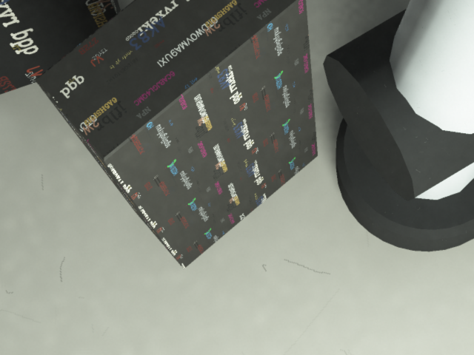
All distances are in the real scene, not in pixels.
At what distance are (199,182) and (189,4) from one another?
0.327ft

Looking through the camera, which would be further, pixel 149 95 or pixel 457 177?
pixel 457 177

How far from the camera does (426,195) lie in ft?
1.621

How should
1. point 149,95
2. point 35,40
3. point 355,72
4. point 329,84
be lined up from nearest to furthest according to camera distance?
point 149,95
point 355,72
point 329,84
point 35,40

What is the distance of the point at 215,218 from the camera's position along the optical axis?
1.657ft

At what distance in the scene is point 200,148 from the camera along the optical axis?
414 millimetres

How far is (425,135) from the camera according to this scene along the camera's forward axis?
0.391 meters

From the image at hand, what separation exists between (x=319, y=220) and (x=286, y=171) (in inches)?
1.32

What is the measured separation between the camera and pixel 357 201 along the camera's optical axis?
19.90 inches

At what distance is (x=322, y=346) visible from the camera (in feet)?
1.700

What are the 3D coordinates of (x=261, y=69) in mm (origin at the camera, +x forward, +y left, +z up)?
(394, -10, 42)

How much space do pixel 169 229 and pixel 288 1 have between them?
14.3cm

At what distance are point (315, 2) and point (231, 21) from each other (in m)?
0.217

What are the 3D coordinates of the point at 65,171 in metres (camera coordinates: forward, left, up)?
(0.561, 0.095, 0.004)

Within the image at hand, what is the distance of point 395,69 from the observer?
1.264ft

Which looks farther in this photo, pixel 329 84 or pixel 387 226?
pixel 387 226

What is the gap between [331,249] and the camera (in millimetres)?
533
